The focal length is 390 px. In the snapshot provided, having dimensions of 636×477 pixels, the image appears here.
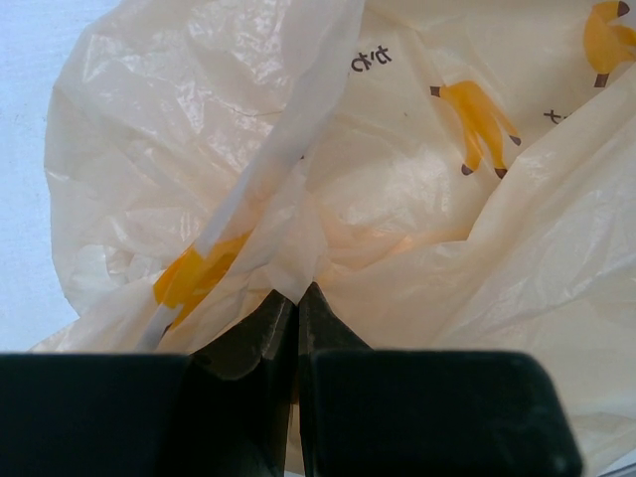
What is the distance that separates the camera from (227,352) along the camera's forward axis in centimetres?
8.0

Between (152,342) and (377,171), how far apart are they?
0.14m

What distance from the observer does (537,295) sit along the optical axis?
18.9cm

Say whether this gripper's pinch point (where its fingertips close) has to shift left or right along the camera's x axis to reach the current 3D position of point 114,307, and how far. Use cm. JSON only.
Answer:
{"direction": "left", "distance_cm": 7.6}

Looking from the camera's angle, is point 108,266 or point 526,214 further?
point 526,214

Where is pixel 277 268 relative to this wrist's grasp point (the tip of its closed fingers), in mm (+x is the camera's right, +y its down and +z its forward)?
(-9, -8, 1)

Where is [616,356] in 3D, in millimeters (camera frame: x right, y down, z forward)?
(156, 58, 198)

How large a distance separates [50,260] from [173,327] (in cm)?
9.4

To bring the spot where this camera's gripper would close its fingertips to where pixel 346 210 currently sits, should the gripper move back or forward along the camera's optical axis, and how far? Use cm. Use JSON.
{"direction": "forward", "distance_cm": 4.9}

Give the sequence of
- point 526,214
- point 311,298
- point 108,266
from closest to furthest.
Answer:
point 311,298, point 108,266, point 526,214

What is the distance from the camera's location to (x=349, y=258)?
189 millimetres

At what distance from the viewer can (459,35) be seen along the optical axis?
8.36 inches

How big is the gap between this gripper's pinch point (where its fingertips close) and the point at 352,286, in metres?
0.04

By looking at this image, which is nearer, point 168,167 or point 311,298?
point 311,298

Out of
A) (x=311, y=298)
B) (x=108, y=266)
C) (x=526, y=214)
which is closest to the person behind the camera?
(x=311, y=298)

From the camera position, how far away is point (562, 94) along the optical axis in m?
0.22

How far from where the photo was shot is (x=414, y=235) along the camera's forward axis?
0.658ft

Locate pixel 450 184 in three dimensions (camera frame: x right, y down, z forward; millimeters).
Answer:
(74, -33, 209)

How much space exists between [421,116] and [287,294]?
137mm

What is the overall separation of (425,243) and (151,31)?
17.2 cm

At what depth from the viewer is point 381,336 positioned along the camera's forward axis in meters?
0.18

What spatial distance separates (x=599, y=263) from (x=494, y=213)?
5.5 cm

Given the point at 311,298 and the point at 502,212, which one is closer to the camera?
the point at 311,298

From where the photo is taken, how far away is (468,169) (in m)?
0.21

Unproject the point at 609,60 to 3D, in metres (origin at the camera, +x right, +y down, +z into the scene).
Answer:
(0.167, -0.104, 0.217)

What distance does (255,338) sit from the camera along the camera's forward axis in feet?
0.29

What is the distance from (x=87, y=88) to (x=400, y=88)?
154mm
